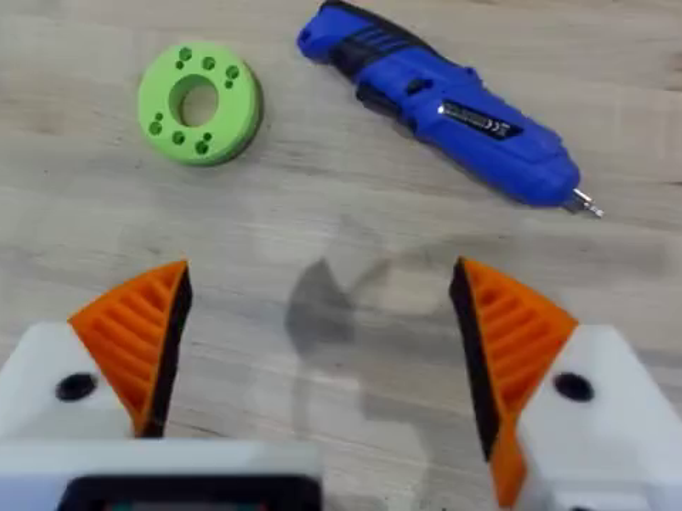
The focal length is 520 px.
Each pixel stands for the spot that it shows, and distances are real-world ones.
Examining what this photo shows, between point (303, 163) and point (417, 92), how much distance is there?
9.6 centimetres

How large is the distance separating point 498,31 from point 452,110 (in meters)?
0.09

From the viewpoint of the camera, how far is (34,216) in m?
0.40

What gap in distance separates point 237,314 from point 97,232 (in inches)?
5.09

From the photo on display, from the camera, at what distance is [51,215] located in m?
0.40

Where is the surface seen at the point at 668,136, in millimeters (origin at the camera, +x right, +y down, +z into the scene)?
(214, -78, 353)

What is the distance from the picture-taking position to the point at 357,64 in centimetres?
34.2

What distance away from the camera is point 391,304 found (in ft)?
1.21

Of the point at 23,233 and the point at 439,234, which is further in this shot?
the point at 23,233

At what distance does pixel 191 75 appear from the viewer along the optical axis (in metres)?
0.37

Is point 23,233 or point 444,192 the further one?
point 23,233

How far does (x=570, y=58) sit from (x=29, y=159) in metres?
0.41

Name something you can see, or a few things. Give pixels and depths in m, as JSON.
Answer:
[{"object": "screwdriver", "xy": [445, 105], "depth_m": 0.323}]

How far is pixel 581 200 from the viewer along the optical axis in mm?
352

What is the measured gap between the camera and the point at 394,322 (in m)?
0.37

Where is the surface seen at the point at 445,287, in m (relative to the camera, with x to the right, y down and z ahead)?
(0.072, 0.022, 0.365)

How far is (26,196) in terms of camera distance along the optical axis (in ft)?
1.31

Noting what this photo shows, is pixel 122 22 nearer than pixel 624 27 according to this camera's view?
No
